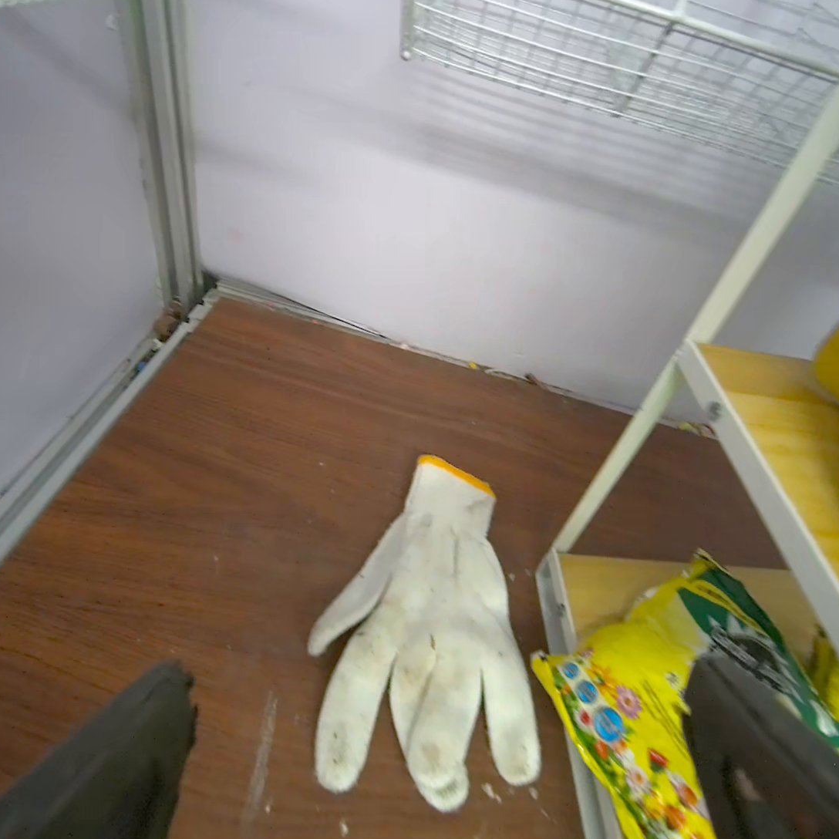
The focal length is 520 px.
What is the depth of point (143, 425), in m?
0.391
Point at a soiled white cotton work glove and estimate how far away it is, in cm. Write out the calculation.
Pixel: (429, 640)
Edge pixels: (308, 641), (512, 630)
Apparent span = √((512 - 308)² + (641 - 630)²) = 204 px
True span ≈ 12.5 cm
Distance from the camera = focal length · true span / apparent span = 520 · 12.5 / 204 = 31.9 cm
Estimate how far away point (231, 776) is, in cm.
26.1
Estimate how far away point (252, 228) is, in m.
0.500
